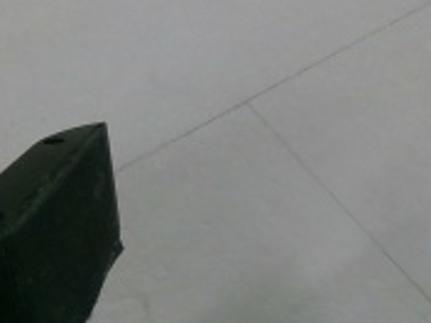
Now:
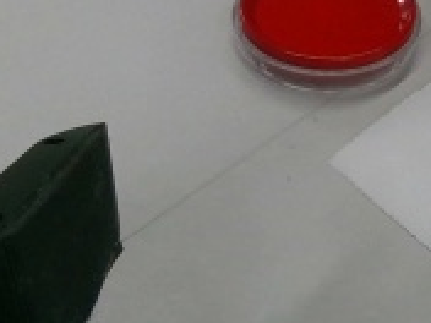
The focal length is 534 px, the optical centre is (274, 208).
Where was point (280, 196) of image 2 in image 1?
out of view
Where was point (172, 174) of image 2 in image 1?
[345, 19]
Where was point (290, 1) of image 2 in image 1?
out of view
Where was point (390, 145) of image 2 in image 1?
out of view
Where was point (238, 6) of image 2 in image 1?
out of view
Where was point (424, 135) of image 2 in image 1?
out of view
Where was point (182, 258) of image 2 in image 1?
[362, 90]
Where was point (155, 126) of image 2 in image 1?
out of view
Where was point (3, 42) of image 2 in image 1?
out of view
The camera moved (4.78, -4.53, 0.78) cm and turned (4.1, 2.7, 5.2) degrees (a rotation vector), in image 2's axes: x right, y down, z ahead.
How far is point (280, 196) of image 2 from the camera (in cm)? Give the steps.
Same point in image 1: out of view, so can't triangulate
Depth ≈ 18.7 cm
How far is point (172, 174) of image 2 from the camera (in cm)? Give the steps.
Same point in image 1: (345, 19)
Lens distortion: small
With the camera's turn undone = (345, 19) rotated by (-4.1, -2.7, -5.2) degrees = (303, 57)
Disparity in x = 303 − 172 = 131 px
Pixels from centre = 303 − 274 = 29 px
Depth = (focal length × move right − pixels from centre × move ahead) / disparity = (534 × 4.78 − 29 × 0.78) / 131 = (2552.52 − 22.62) / 131 = 2529.9 / 131 = 19.3 cm
